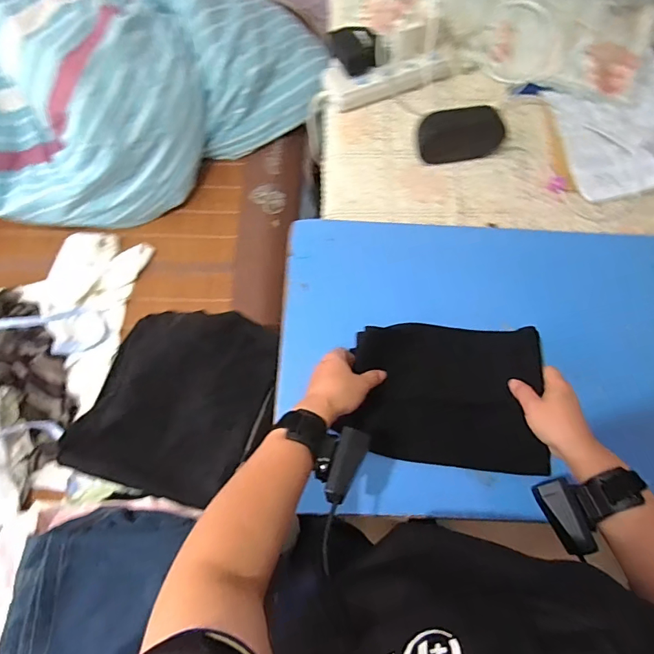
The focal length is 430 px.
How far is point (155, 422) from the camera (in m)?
0.64
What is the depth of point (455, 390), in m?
0.50
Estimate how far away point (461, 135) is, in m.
0.64
